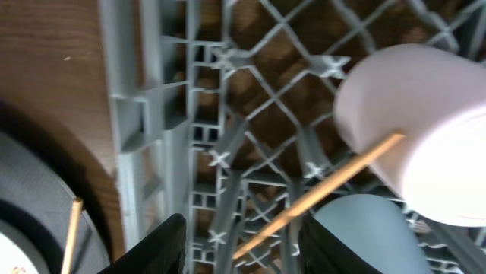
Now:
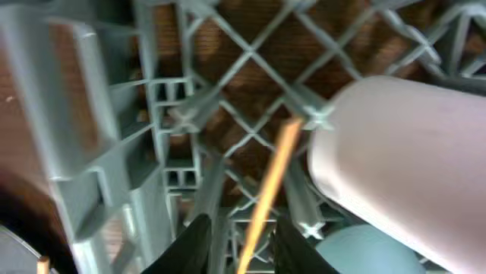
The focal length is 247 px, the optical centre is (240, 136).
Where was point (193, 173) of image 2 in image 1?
[216, 131]
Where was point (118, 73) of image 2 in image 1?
[167, 28]
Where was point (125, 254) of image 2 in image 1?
[153, 185]
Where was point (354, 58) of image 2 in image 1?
[376, 40]
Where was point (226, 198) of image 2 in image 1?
[240, 162]
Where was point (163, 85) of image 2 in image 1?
[202, 47]
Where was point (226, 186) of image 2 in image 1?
[244, 148]
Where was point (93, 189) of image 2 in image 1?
[138, 118]
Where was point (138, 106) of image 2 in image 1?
[176, 68]
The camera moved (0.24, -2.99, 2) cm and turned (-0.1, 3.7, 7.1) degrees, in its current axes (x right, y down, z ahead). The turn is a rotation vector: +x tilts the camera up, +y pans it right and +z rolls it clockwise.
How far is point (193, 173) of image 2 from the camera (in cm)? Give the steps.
In image 1: (216, 131)
Lens distortion: small
Without the rotation = (216, 131) rotated by (0.1, -3.7, -7.1) degrees = (199, 135)
Parallax in y = 135 - 173 = -38 px
Pixels from centre = 135 - 136 = -1 px
Depth = (focal length * move down - pixels from centre * move ahead) / parallax = (247 * (-2.99) - (-1) * 2) / (-38) = (-738.53 - (-2)) / (-38) = -736.53 / (-38) = 19.4 cm
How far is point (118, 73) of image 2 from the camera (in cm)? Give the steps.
In image 1: (167, 28)
Lens distortion: small
Without the rotation = (167, 28) rotated by (0.1, -3.7, -7.1) degrees = (136, 36)
Parallax in y = 36 - 73 = -37 px
Pixels from centre = 36 - 136 = -100 px
Depth = (focal length * move down - pixels from centre * move ahead) / parallax = (247 * (-2.99) - (-100) * 2) / (-37) = (-738.53 - (-200)) / (-37) = -538.53 / (-37) = 14.6 cm
